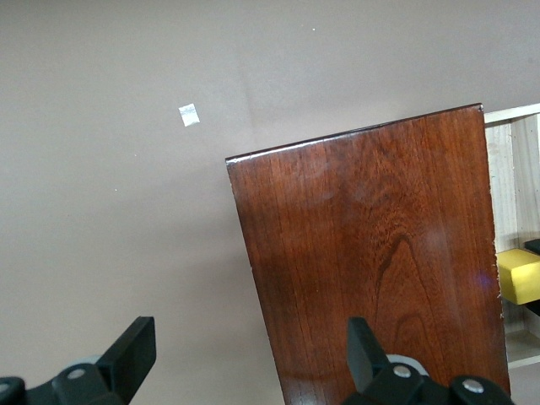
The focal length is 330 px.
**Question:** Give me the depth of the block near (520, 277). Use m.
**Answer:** 0.394 m

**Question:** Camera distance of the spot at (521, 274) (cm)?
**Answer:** 39.4 cm

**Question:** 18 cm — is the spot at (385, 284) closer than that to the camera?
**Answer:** No

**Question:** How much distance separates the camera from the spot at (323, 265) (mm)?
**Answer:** 336 mm

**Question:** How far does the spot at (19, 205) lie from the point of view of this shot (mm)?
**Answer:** 513 mm

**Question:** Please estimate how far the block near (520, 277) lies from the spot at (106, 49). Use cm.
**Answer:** 64.0 cm

